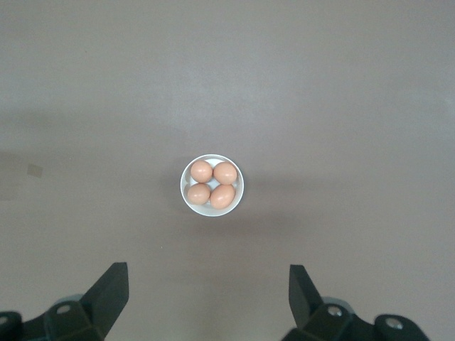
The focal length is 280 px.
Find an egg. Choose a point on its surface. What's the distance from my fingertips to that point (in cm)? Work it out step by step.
Where the fingertips would meet: at (211, 271), depth ≈ 16.4 cm
Egg: at (222, 197), depth ≈ 52.0 cm
Ahead = object depth - fingertip depth = 52.0 - 16.4 = 35.6 cm
Right of the fingertips ≈ -0.3 cm
Down from the fingertips ≈ -1.2 cm
Distance = √(ahead² + right² + down²) = √(35.6² + (-0.3)² + (-1.2)²) = 35.6 cm
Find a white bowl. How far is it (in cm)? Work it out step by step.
Pixel: (206, 209)
Edge pixels: (180, 185), (243, 185)
Size in the image = 243 - 180 = 63 px
Physical size ≈ 11.9 cm
Distance from the camera = focal length · physical size / size in the image = 280 · 11.9 / 63 = 52.9 cm
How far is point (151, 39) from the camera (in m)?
0.521
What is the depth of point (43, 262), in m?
0.588
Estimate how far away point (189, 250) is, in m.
0.583
